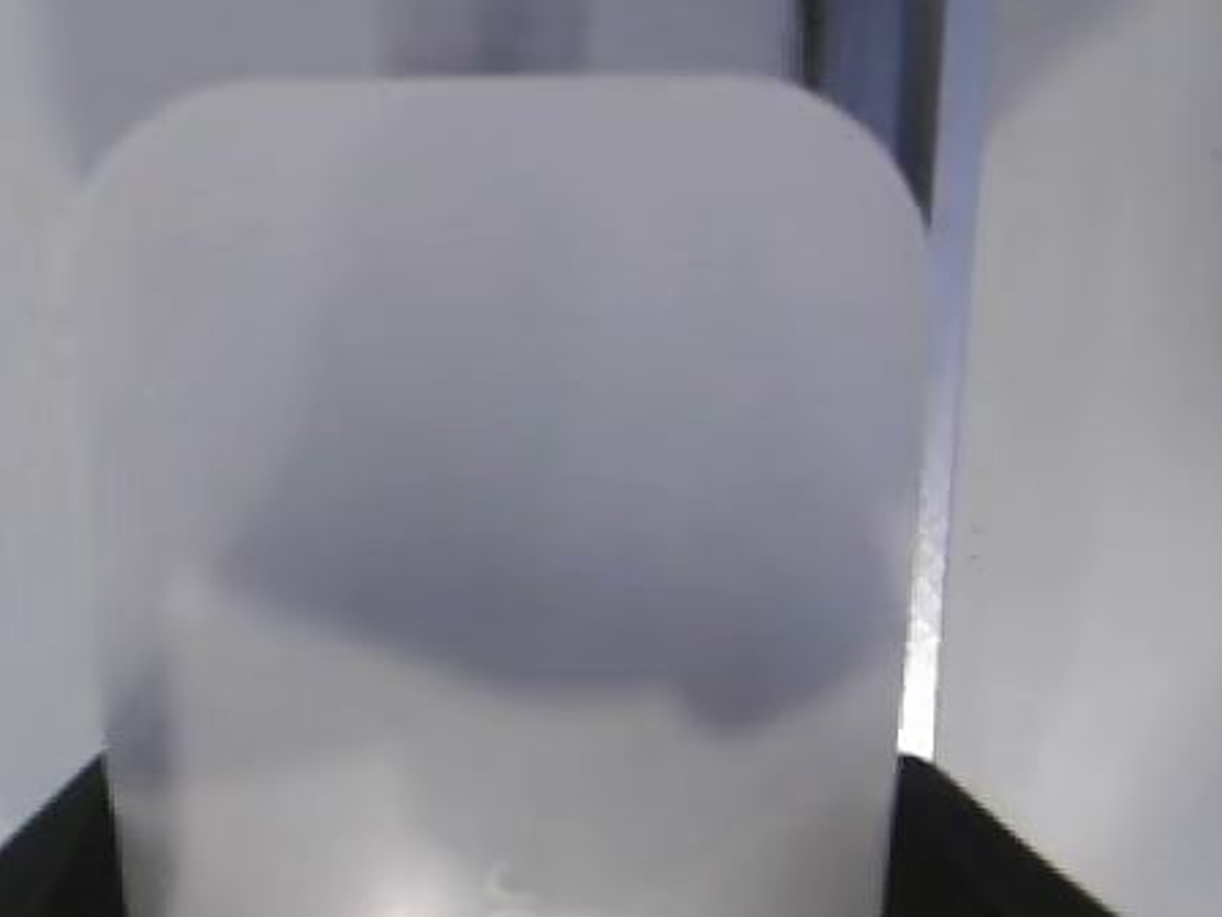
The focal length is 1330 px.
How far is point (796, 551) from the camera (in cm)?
9.7
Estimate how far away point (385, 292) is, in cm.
9.1
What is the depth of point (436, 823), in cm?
10.2
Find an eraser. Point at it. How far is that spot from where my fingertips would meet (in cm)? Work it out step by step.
Where the fingertips would meet: at (507, 829), depth ≈ 12.1 cm
Eraser: at (502, 654), depth ≈ 9.8 cm
Forward = object depth - fingertip depth = 9.8 - 12.1 = -2.3 cm
Right of the fingertips ≈ 0.0 cm
Down from the fingertips ≈ -1.8 cm
Total distance = √(forward² + right² + down²) = √((-2.3)² + 0.0² + (-1.8)²) = 2.9 cm
